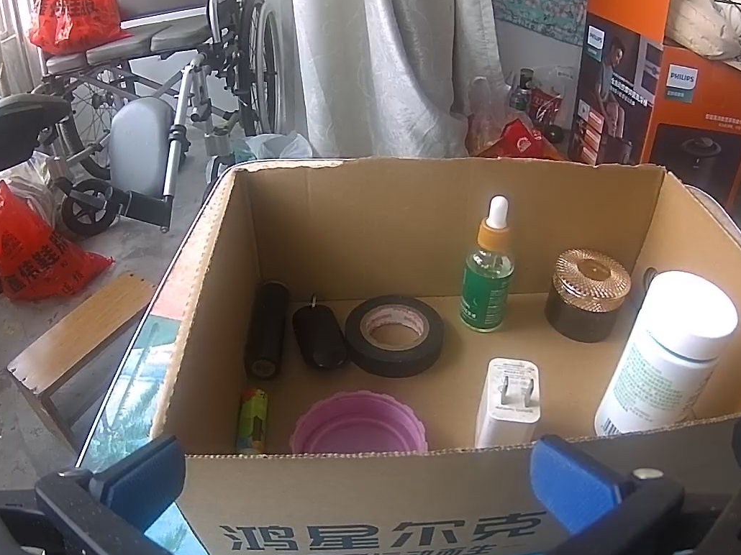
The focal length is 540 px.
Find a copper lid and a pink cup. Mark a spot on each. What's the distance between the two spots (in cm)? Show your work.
Copper lid: pixel (588, 292), depth ≈ 34.8 cm
Pink cup: pixel (359, 435), depth ≈ 30.6 cm
Difference in the image plane ≈ 18.0 cm
Depth difference = 34.8 − 30.6 = 4.2 cm
Straight-line distance = √(difference in the image plane² + depth difference²) = √(18.0² + 4.2²) = 18.5 cm
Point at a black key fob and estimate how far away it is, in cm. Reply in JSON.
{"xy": [318, 335], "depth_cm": 36.4}
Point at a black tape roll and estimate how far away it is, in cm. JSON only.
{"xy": [396, 335], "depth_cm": 37.3}
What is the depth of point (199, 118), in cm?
110.9
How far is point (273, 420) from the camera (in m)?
0.33
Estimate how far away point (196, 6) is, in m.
1.39
